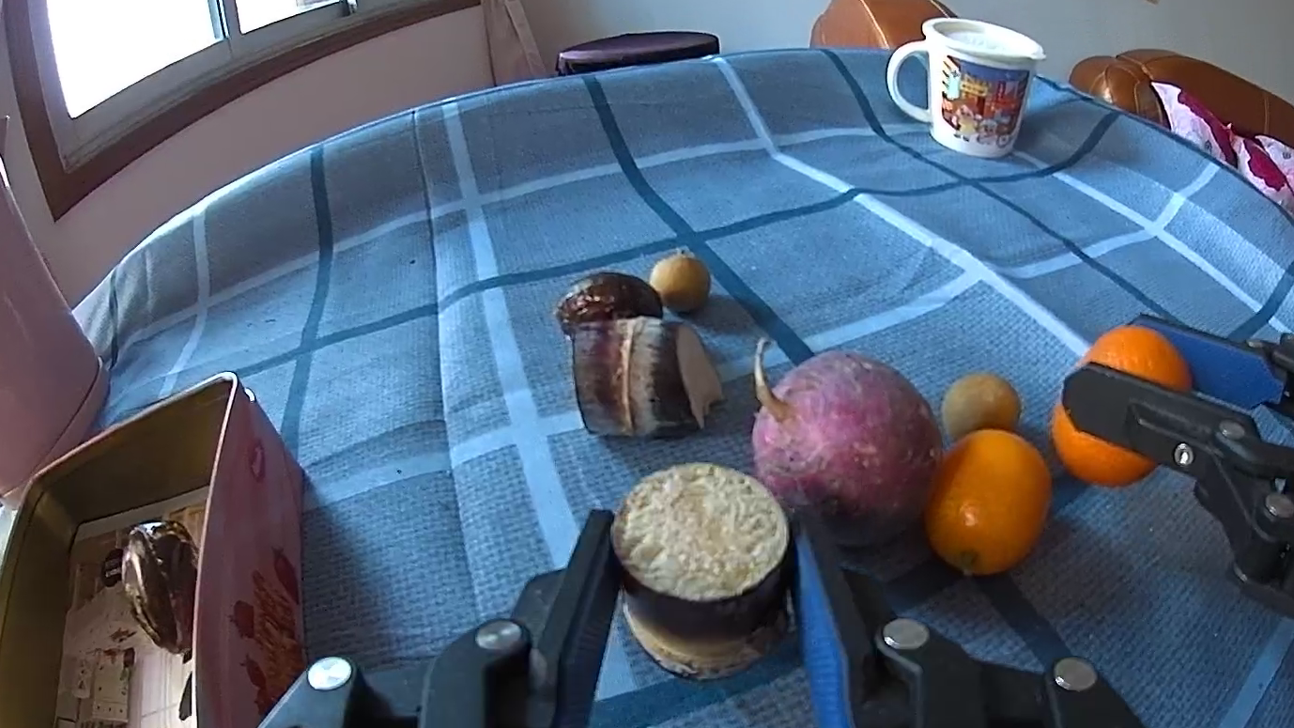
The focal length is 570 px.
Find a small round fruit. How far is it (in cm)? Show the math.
Pixel: (680, 282)
Endpoints: (665, 256), (700, 309)
Apparent size = √((700 - 665)² + (309 - 256)²) = 64 px
True size ≈ 2.6 cm
Depth = focal length · true size / apparent size = 570 · 2.6 / 64 = 23.2 cm
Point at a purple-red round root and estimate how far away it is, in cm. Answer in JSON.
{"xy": [847, 444], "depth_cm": 12.7}
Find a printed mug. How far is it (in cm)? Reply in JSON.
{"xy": [969, 87], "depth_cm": 35.4}
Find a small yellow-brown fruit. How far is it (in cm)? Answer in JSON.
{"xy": [980, 404], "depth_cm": 16.4}
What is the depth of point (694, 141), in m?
0.376
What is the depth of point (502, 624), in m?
0.078
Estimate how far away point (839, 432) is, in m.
0.128
